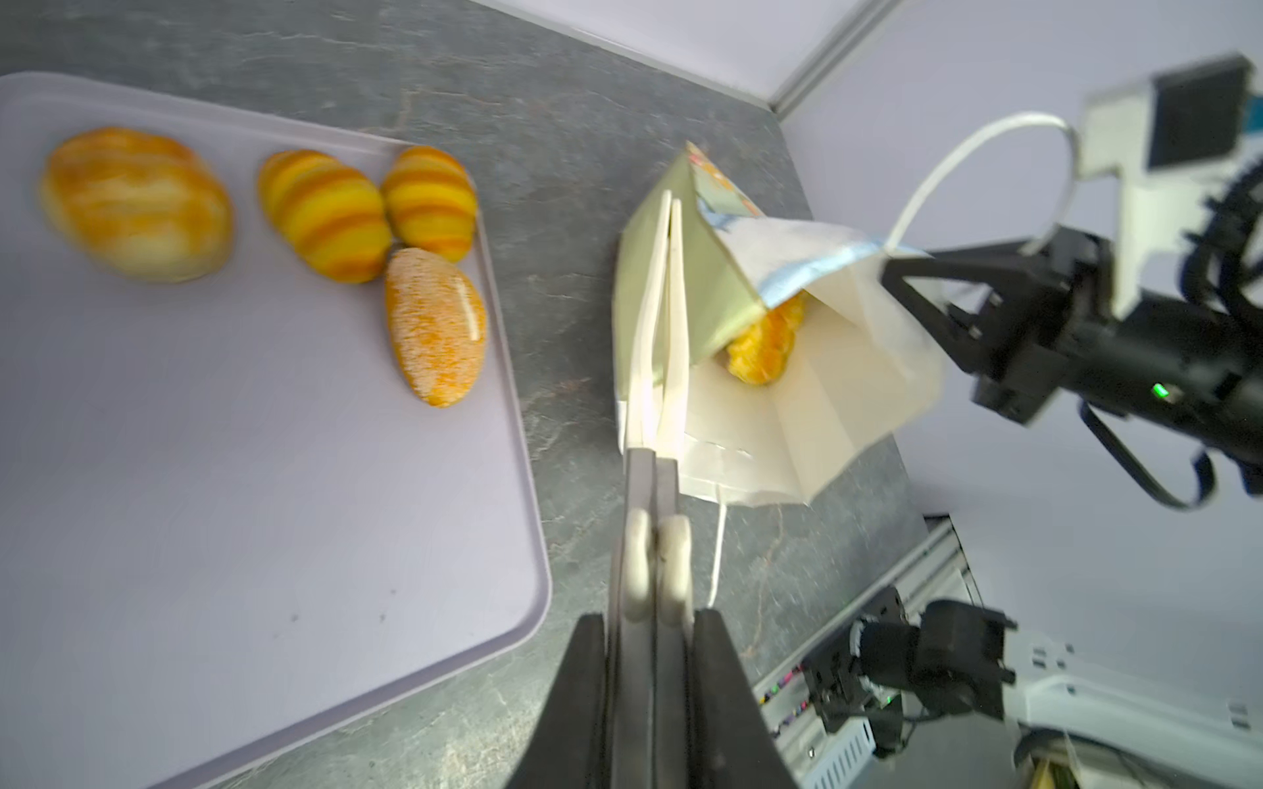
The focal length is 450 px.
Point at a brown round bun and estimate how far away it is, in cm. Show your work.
Position in the image: (133, 195)
Edges: (122, 273), (154, 134)
Size in the image = sqrt((154 - 122)^2 + (273 - 134)^2) = 143 px
Actual size ≈ 7.6 cm
Depth = focal length * actual size / size in the image = 450 * 7.6 / 143 = 23.9 cm
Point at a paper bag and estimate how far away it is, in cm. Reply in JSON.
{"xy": [826, 390], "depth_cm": 40.6}
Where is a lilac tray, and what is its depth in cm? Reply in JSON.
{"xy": [273, 540], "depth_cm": 26.4}
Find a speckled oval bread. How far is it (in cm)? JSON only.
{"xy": [436, 313], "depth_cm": 30.5}
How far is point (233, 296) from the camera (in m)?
0.29
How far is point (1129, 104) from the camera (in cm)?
18.2
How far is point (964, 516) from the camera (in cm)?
68.9
